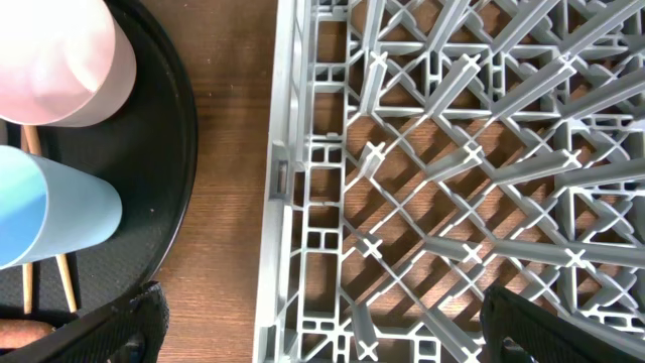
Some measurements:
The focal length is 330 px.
Centering the tool tip on the square grey plastic rack at pixel 456,169 calls for a sideways translation of 8.2 centimeters to the right.
Along the gripper's pointing direction, the square grey plastic rack at pixel 456,169 lies ahead of the fingertips by 11.2 centimeters.
